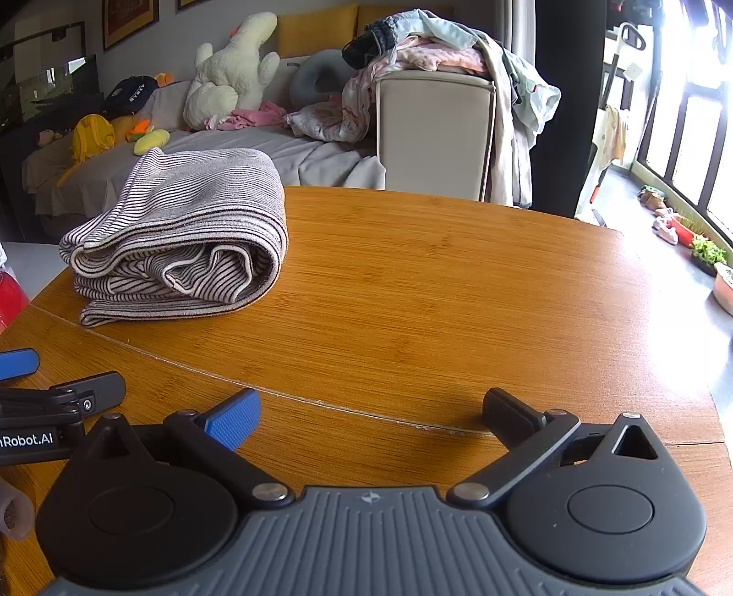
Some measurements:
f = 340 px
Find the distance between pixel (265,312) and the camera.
approximately 8.1 inches
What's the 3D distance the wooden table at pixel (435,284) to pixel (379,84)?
approximately 22.6 inches
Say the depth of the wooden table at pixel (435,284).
approximately 9.0 inches
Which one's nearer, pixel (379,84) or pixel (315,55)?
pixel (379,84)
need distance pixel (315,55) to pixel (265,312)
approximately 50.6 inches
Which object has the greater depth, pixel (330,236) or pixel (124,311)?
pixel (330,236)
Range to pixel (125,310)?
approximately 7.6 inches
